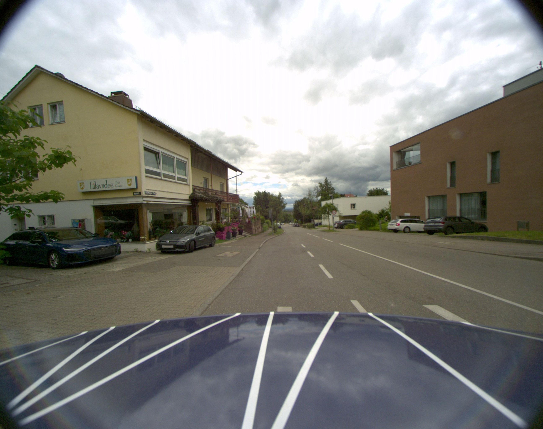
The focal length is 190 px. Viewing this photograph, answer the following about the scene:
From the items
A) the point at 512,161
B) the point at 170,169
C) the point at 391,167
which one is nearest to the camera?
the point at 170,169

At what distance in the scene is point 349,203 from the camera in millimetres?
48619

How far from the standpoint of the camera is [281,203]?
29.4m

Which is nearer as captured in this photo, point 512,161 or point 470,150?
point 512,161

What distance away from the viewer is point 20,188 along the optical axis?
8303 millimetres

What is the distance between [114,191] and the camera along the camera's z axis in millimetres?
9821

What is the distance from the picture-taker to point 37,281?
5.63 metres

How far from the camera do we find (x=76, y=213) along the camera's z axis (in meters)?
10.4

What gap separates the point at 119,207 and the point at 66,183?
3545mm

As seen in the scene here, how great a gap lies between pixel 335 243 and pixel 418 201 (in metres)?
16.7

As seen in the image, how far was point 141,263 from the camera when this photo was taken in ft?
26.5

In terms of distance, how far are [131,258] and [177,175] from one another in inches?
239

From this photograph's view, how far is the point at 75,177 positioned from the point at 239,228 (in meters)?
13.7

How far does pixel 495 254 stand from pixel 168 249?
14081mm

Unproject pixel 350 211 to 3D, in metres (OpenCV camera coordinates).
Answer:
(19.84, -1.19, 48.70)

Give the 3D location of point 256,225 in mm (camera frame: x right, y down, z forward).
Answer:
(-2362, 1285, 27316)

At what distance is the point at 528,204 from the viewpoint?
45.6ft

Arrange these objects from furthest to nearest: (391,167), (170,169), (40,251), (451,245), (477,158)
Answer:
(391,167), (477,158), (170,169), (451,245), (40,251)

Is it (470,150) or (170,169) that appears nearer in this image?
(170,169)

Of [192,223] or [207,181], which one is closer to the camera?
[192,223]

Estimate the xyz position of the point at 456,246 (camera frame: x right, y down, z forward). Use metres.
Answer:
(9.44, 1.56, 9.80)

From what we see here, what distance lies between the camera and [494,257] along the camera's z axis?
7243 mm

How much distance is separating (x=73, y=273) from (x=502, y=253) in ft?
53.8
